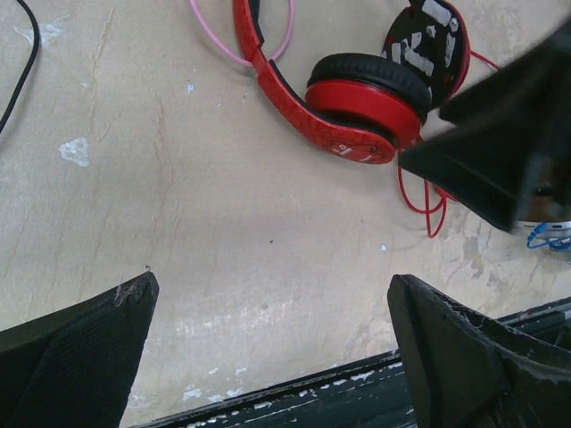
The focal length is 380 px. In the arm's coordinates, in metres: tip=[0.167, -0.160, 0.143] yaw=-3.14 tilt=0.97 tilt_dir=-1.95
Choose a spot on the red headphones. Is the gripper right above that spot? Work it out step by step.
Red headphones: at (347, 109)
Where the gripper would land: (193, 259)
Gap right in the image: about 0.081 m
Gap up in the image: about 0.101 m
Image right, in the arm's axes = (cos(yaw), sin(yaw)) = (cos(-3.14), sin(-3.14)) = (-1.000, -0.002)
Image up, in the arm's axes = (-sin(yaw), cos(yaw)) = (0.002, -1.000)
Move = gap right * image right + gap up * image up = 0.081 * (-1.000, -0.002) + 0.101 * (0.002, -1.000) = (-0.081, -0.101) m
New position = tip + move = (0.167, -0.160) + (-0.081, -0.101) = (0.086, -0.261) m
Distance to move = sqrt((-0.081)^2 + (-0.101)^2) = 0.129 m
Lined up (within 0.02 m)? 0.129 >= 0.02, so no
